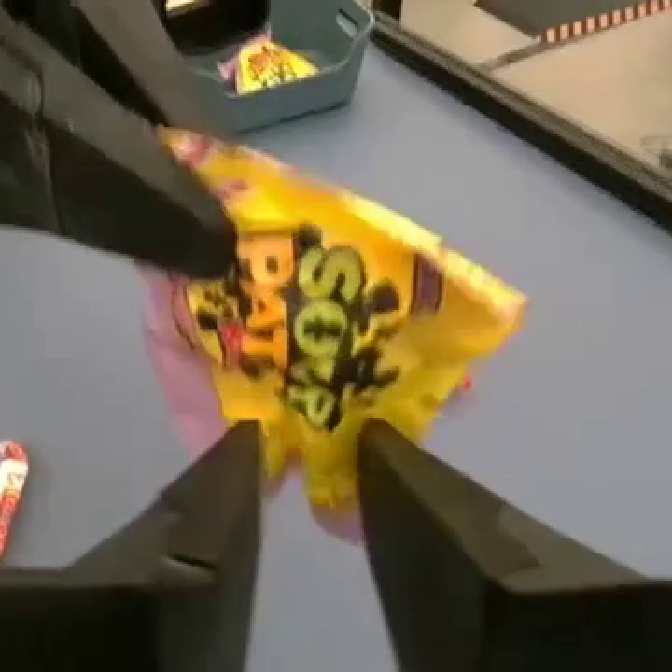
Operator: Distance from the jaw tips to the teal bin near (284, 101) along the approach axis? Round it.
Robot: 37 cm
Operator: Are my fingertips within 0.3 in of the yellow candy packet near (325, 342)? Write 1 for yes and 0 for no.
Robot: 0
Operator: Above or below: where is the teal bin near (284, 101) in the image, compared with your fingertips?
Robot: above
